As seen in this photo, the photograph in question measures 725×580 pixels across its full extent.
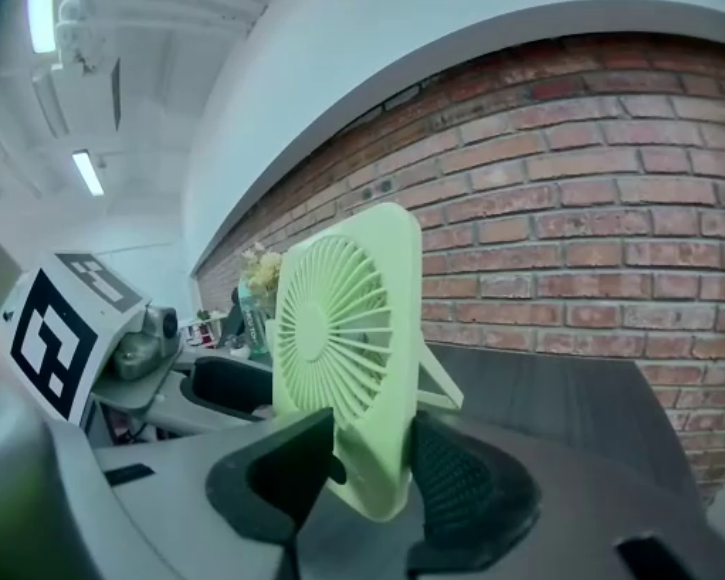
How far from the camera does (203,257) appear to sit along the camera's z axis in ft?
7.39

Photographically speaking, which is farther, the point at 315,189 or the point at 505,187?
the point at 315,189

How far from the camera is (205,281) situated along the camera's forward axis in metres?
2.89

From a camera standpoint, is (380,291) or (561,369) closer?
(380,291)

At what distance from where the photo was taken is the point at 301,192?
84.9cm

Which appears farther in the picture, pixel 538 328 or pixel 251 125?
pixel 251 125

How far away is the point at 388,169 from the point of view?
1.842 ft

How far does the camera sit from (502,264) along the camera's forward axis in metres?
0.40

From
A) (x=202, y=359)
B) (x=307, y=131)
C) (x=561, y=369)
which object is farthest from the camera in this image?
(x=307, y=131)

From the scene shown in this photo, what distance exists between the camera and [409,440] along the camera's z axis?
79mm

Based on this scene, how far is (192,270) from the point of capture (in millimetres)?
2957

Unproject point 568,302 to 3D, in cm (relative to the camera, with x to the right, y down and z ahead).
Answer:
(40.3, 1.7, 31.8)

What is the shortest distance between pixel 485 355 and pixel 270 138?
1.02 meters

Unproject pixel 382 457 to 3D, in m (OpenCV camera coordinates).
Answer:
(0.008, 0.076, 0.081)

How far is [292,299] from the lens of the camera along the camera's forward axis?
133 mm

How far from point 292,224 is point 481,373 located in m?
0.91

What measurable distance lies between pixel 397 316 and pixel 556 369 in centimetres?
41.8

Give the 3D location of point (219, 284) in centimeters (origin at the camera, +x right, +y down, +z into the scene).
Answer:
(-159.1, -8.3, 216.5)

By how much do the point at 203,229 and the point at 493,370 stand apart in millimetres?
2436

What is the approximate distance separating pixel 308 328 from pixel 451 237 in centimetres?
45.1

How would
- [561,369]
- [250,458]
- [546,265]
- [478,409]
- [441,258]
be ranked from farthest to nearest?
[441,258], [546,265], [561,369], [478,409], [250,458]

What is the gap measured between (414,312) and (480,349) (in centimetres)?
45.5

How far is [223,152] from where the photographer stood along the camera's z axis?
118.2 centimetres
